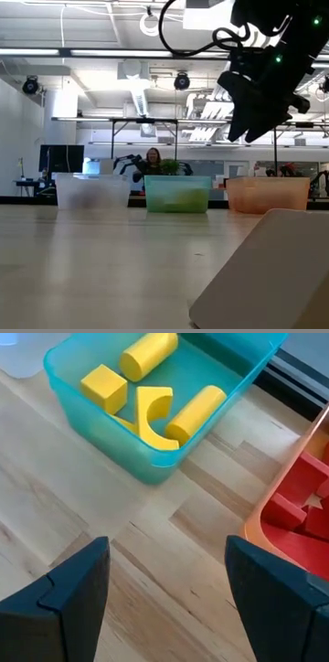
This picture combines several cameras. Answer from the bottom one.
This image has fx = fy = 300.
My fingers reach the green bin @ (x=157, y=464) once I move zero centimetres to the left, zero centimetres up and eleven centimetres forward.
